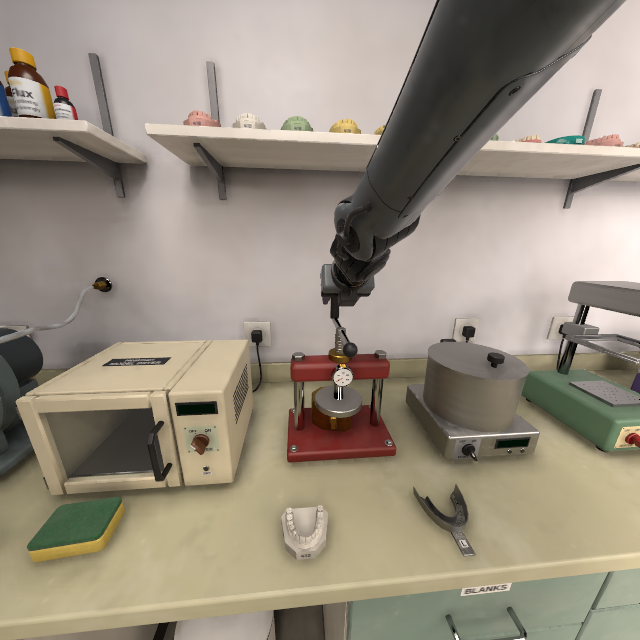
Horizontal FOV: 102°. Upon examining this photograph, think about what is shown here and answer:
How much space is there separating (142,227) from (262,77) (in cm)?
49.3

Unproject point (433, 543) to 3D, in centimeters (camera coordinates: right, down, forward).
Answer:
(17.8, 35.1, 40.0)

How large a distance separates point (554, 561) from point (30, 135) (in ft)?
3.782

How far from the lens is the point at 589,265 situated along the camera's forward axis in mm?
850

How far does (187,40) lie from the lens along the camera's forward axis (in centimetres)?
59.5

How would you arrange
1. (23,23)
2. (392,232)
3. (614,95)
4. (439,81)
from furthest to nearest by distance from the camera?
(614,95), (23,23), (392,232), (439,81)

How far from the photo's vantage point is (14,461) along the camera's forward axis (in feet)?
1.696

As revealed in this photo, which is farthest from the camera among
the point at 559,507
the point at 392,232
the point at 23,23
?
the point at 23,23

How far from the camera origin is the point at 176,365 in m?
0.516

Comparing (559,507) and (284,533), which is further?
(559,507)

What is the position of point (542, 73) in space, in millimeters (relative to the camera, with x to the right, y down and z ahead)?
(93, -103, 106)

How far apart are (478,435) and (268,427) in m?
0.479

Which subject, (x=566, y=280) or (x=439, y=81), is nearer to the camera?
(x=439, y=81)

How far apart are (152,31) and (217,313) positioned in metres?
0.677

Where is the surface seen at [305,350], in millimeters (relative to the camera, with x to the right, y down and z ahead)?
(-48, 102, 848)

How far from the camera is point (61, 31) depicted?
0.572 m

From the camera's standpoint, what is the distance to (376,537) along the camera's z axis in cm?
40.7

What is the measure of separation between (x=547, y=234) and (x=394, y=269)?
1.644 feet

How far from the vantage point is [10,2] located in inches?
21.70

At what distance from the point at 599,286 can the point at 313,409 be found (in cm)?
72.7

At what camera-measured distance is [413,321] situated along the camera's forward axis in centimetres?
85.2

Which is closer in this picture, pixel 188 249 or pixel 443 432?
pixel 443 432

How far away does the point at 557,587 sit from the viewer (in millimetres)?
430
